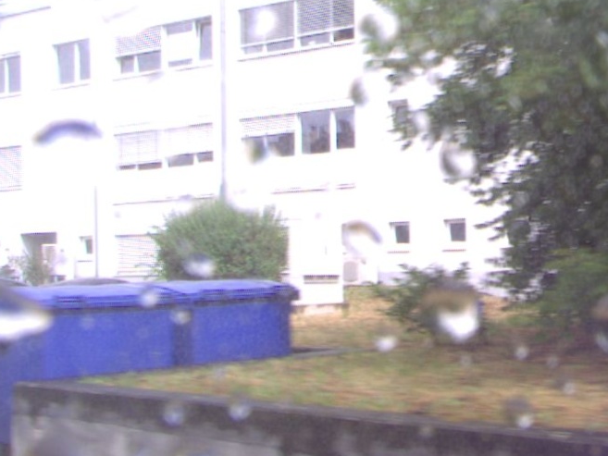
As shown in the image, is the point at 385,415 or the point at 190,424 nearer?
the point at 385,415

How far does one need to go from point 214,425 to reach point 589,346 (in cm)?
382

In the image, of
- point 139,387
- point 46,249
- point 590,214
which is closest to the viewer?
point 139,387

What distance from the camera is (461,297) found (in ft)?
27.0

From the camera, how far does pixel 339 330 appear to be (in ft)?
40.3

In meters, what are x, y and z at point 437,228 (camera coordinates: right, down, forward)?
(3.40, -0.01, 23.18)

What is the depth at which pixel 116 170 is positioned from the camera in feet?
102

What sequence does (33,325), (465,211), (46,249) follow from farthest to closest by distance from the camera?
(46,249) > (465,211) > (33,325)

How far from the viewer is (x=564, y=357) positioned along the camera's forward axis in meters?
6.85

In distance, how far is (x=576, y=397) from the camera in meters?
4.88

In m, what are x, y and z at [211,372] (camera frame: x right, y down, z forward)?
(-0.64, 1.03, 6.98)

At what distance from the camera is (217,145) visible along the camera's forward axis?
92.5ft

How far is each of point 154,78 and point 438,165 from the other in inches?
421

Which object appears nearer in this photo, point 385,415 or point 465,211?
point 385,415

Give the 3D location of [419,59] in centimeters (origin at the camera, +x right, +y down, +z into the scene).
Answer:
(83, -116, 651)

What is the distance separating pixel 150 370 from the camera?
726cm

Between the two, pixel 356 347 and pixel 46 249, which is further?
pixel 46 249

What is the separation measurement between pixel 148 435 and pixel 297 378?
0.93 meters

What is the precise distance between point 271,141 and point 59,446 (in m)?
23.4

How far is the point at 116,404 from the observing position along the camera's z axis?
5.92 metres

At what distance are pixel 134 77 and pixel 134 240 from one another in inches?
191

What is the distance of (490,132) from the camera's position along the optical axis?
7008 mm

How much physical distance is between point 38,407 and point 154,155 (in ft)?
78.4
